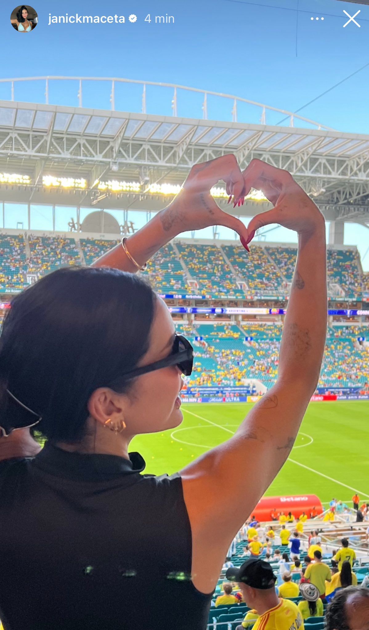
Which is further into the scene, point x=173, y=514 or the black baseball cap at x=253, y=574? Farther: the black baseball cap at x=253, y=574
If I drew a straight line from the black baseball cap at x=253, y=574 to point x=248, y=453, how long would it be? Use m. Close to 1.41m.
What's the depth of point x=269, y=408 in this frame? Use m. That's 2.90m.
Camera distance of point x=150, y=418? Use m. The depth is 2.90m.
